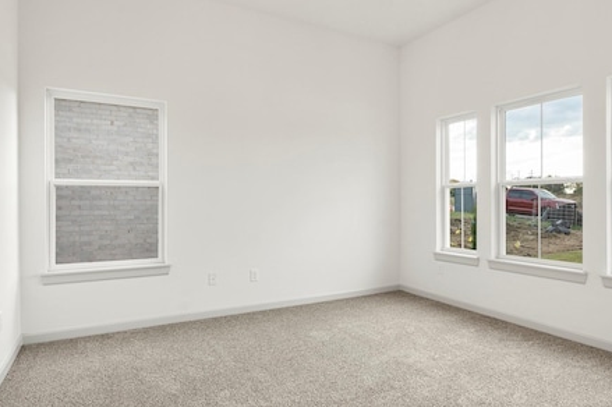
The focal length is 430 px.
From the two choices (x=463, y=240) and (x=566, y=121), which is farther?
(x=463, y=240)

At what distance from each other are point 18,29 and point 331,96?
2.95m

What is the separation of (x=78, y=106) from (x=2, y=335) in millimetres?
2006

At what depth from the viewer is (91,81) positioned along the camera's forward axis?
4.09 metres

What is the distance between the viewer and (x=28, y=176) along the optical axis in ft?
12.7

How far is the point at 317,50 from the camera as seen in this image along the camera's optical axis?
16.7 feet

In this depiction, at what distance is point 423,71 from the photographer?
518 centimetres

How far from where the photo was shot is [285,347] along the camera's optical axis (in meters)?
3.56

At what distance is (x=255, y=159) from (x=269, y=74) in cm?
96

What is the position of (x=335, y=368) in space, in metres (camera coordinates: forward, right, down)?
(3.07, 0.22, 1.17)

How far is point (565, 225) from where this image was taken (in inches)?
142

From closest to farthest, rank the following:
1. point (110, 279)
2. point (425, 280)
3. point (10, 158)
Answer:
point (10, 158) → point (110, 279) → point (425, 280)

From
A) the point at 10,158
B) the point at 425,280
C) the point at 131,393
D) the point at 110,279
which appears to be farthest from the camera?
the point at 425,280

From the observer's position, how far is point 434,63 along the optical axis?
4.99 metres

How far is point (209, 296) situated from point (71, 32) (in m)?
2.67

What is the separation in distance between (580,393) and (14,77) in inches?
182

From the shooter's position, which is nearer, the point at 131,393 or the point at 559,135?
the point at 131,393

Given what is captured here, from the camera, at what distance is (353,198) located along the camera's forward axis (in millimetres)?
5330

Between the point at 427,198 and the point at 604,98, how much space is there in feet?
7.56

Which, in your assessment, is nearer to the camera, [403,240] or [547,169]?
[547,169]

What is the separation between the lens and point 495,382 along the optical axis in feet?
8.82

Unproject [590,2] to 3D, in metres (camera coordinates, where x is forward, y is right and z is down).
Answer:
(3.26, 2.30, -1.63)

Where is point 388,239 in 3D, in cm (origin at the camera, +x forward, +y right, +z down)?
(555, 108, 46)
